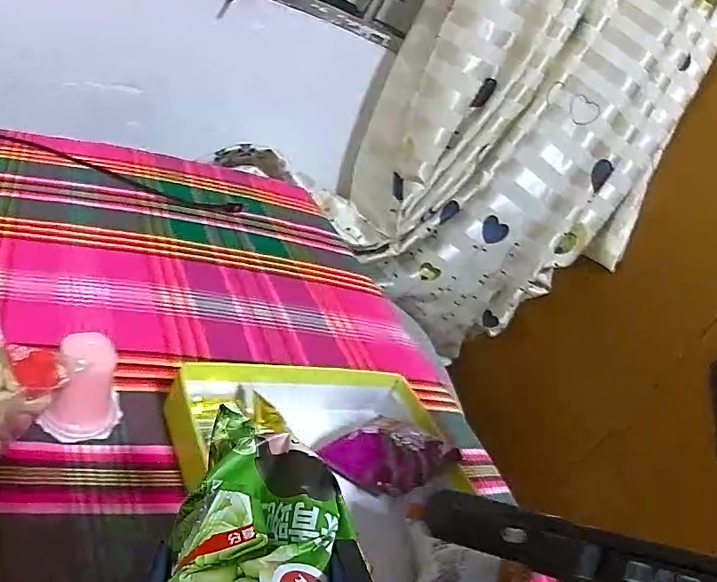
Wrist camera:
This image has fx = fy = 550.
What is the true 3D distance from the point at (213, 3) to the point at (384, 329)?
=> 0.509 m
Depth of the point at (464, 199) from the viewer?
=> 0.866 m
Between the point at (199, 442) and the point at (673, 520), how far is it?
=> 0.864 m
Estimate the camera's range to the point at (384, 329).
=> 0.468 m
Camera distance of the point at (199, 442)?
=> 0.232 m
